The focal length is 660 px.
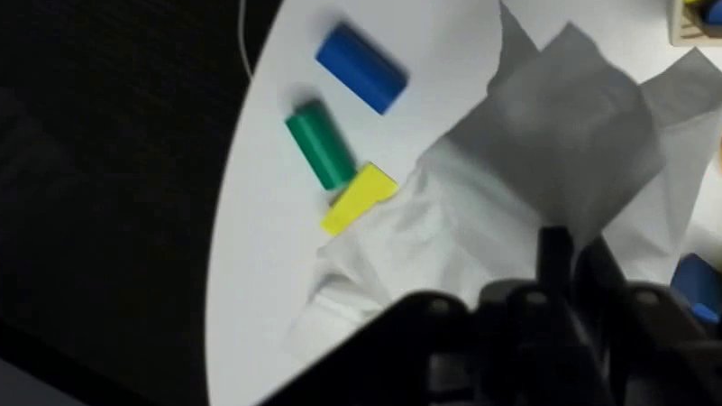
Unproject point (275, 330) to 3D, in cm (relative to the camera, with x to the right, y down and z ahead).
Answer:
(-7.7, 11.8, 62.5)

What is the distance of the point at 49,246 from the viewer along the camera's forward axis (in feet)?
5.973

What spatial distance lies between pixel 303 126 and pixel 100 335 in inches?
64.80

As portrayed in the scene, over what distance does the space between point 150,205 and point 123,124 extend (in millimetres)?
200

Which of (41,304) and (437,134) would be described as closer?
(437,134)

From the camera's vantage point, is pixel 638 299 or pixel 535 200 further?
pixel 535 200

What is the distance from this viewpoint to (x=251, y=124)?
52.9 centimetres

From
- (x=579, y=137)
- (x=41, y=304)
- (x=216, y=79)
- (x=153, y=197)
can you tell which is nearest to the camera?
(x=579, y=137)

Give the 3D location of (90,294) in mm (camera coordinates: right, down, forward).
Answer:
(-711, 243, 1862)

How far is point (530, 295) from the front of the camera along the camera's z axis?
0.125 meters

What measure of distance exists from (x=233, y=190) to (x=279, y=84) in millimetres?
107

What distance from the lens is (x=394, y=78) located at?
455 mm

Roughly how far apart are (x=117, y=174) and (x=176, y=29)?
0.420 m

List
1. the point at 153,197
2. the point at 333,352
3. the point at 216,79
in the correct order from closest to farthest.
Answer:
the point at 333,352 < the point at 216,79 < the point at 153,197

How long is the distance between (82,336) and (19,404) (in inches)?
8.64

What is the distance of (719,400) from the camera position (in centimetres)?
8.5

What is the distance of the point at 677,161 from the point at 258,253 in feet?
1.521

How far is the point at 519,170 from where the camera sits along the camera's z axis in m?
0.162

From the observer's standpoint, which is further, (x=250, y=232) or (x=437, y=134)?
(x=250, y=232)

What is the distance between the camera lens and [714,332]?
0.113 meters

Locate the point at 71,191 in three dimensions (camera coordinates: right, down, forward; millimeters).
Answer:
(-694, -28, 1701)

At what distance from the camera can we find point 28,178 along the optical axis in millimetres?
1726

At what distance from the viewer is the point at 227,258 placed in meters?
0.599
